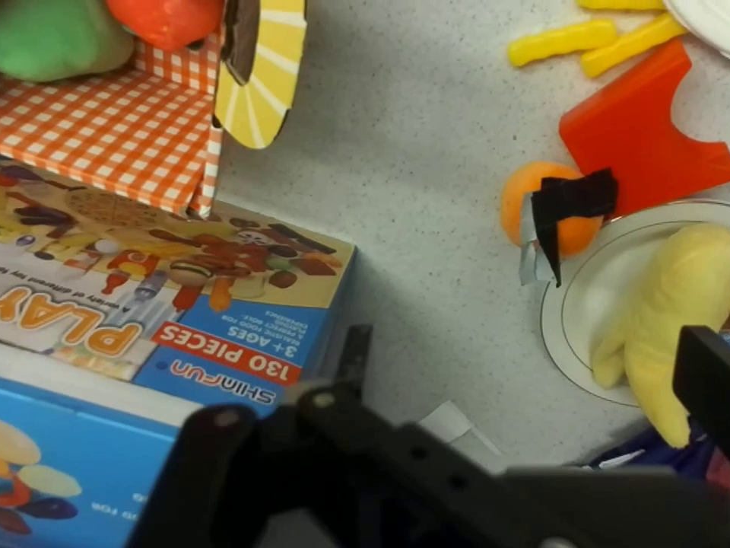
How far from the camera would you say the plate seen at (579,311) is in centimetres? 35.4
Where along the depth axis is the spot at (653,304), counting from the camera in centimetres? 29.9
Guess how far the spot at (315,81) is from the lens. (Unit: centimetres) 31.8
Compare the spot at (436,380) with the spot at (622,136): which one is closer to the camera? spot at (622,136)
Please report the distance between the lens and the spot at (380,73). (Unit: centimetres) 30.9
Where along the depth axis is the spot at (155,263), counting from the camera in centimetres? 29.6
